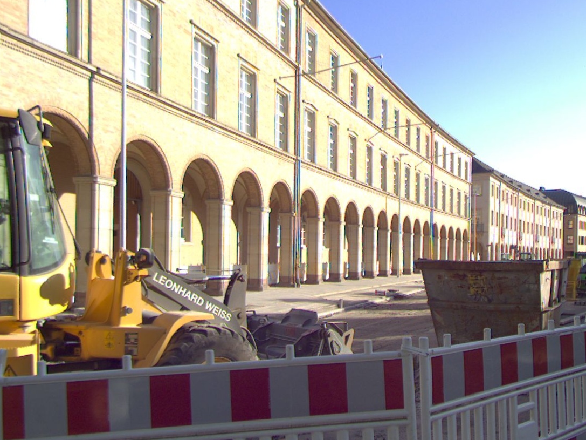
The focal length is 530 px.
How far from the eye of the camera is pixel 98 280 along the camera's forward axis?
16.4 feet

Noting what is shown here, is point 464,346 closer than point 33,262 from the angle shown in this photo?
No

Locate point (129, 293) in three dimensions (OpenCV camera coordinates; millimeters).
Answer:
(-1425, 626, 4730)

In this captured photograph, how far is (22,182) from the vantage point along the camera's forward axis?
4.21 metres

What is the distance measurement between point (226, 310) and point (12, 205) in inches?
86.2

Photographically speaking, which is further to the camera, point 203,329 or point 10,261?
point 203,329

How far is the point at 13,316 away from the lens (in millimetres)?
4104

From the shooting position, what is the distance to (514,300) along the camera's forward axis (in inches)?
293

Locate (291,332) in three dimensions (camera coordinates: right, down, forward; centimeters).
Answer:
(0, 126, 611)

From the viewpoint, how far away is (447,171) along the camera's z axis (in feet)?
185

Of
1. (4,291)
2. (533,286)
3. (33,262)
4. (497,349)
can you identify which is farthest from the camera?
(497,349)

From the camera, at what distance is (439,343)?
848 centimetres

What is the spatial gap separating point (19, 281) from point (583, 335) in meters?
4.39

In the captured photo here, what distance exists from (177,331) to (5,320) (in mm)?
1300

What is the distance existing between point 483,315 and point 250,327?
3637 mm

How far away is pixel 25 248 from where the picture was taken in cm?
438

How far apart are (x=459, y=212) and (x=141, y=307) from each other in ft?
194

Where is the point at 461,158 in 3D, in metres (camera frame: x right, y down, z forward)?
(20.11, -6.95, 62.35)

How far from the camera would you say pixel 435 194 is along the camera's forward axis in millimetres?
52576

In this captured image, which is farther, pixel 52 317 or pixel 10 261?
pixel 52 317

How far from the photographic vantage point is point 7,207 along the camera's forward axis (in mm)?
4125

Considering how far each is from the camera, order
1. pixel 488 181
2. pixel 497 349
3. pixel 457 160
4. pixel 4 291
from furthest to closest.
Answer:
pixel 488 181 > pixel 457 160 > pixel 497 349 > pixel 4 291

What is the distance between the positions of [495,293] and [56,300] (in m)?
5.75
